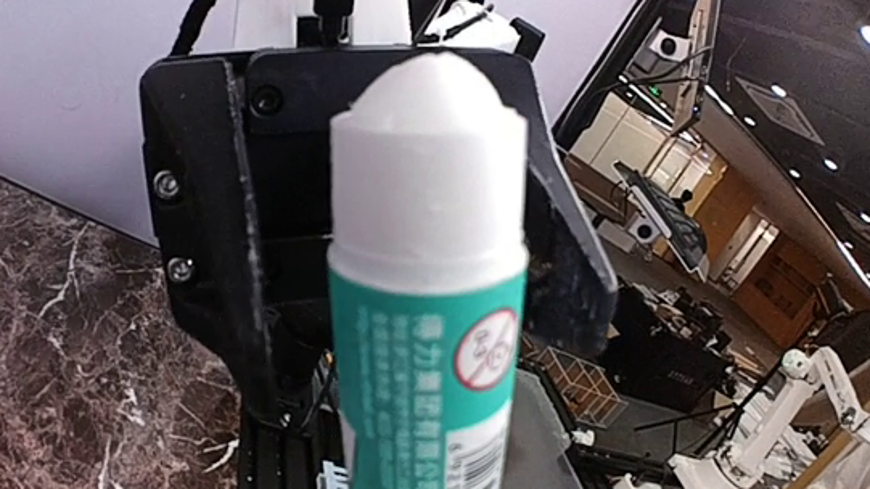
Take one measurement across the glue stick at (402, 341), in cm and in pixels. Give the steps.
Actual size ≈ 2.1 cm
Edge pixels: (336, 341), (517, 341)
Apparent size = 517 − 336 = 181 px
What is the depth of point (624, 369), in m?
3.29
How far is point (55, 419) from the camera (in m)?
0.38
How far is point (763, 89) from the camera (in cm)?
420.1
